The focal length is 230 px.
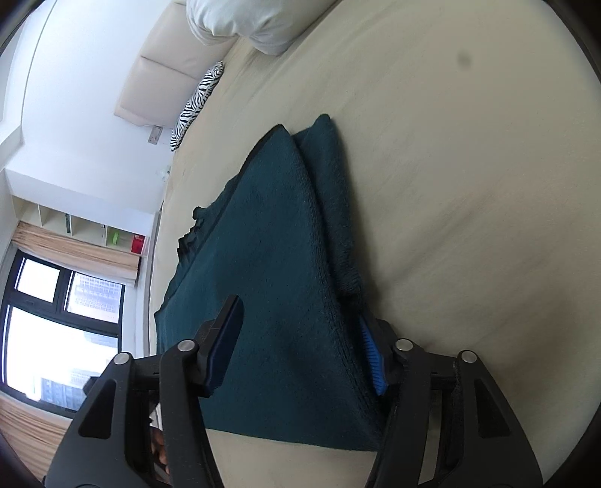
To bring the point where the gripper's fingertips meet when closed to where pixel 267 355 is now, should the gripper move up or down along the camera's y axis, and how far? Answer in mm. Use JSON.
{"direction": "down", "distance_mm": 38}

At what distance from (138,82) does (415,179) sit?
162.9cm

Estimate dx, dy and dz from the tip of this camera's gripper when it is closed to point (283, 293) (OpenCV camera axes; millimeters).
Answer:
(-11, -6, 16)

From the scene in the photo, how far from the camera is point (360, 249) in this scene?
0.115 meters

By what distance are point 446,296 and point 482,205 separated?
1.62 inches

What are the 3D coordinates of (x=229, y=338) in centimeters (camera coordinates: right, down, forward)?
(-3.0, 4.0, 9.1)

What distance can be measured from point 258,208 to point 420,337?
6.00 inches

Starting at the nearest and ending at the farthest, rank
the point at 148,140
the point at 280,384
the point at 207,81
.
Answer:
the point at 280,384 → the point at 207,81 → the point at 148,140

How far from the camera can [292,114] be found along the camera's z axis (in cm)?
20.0

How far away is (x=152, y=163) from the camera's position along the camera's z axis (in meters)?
1.491

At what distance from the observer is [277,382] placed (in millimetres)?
132

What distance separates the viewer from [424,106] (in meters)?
0.099

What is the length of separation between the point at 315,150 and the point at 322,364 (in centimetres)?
13.8

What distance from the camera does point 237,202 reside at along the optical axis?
0.687 feet

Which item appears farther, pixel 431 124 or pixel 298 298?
pixel 298 298

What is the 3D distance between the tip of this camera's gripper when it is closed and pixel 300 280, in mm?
17

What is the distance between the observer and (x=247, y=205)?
19.8cm

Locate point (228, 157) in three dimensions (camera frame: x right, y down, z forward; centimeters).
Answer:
(-10.0, -12.5, 30.0)

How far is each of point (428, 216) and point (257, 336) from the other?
0.133 m

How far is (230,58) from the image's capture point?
0.905 meters

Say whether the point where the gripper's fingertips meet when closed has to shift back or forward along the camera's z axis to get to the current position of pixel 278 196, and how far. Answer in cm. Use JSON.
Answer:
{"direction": "forward", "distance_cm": 4.1}

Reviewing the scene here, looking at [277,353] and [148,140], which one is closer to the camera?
[277,353]

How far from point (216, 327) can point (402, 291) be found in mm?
81

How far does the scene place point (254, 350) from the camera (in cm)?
15.4

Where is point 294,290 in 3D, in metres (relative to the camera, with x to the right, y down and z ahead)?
(-0.003, 0.027, 0.137)

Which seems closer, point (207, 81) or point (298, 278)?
point (298, 278)

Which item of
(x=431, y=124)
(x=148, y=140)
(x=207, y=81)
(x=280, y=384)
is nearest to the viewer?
(x=431, y=124)
